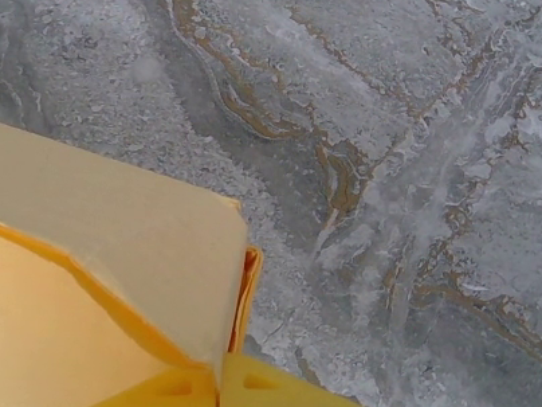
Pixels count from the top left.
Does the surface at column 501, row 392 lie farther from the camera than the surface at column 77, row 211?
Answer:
Yes
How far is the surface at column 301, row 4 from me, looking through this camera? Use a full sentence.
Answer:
The camera is 0.234 m from the surface at column 301, row 4.
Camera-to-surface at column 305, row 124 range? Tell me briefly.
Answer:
It's roughly 0.222 m from the lens.
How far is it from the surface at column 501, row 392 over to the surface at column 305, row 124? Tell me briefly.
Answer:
I'd say 0.130 m.
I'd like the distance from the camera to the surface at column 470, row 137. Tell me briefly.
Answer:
Depth: 0.237 m.
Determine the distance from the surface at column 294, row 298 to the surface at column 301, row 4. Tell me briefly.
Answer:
I'd say 0.129 m.
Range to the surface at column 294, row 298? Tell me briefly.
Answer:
It's about 0.206 m away.
